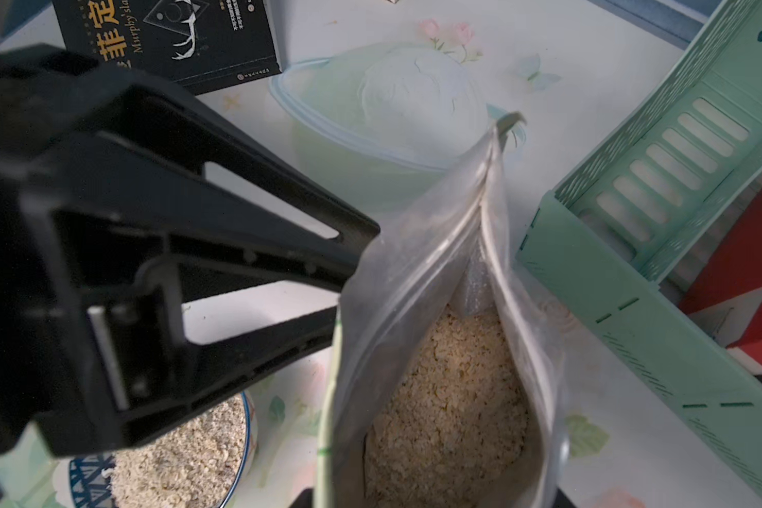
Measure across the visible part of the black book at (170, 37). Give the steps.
Physical size ≈ 22.0 cm
Edges: (63, 37), (272, 37)
Apparent size = 272 - 63 = 209 px
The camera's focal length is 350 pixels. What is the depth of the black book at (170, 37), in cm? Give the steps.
Depth = focal length × physical size / apparent size = 350 × 22.0 / 209 = 36.8 cm
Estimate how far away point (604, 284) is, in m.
0.242
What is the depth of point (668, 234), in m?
0.318
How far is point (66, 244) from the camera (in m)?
0.060
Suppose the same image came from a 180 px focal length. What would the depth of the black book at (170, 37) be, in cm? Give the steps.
Depth = focal length × physical size / apparent size = 180 × 22.0 / 209 = 18.9 cm
